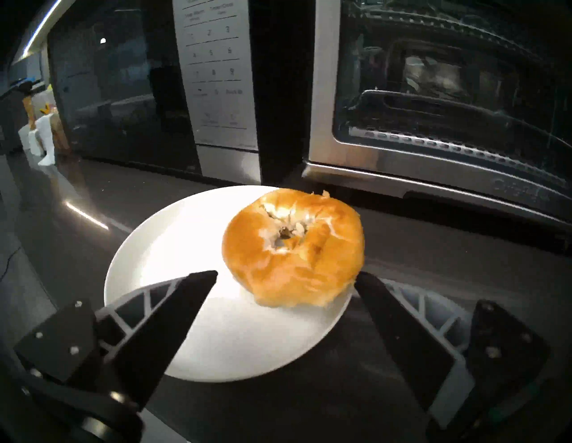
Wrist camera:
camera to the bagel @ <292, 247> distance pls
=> About 0.123 m from the camera.
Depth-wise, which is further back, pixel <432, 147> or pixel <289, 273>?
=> Probably pixel <432, 147>.
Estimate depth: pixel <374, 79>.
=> 0.156 m.
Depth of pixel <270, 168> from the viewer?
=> Around 0.238 m.
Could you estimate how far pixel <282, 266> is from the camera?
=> Around 0.115 m.
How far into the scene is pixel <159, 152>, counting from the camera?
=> Somewhere near 0.283 m.
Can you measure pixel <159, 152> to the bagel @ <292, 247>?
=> Around 0.259 m, point to point.
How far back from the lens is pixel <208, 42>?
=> The camera is 0.172 m from pixel <208, 42>.
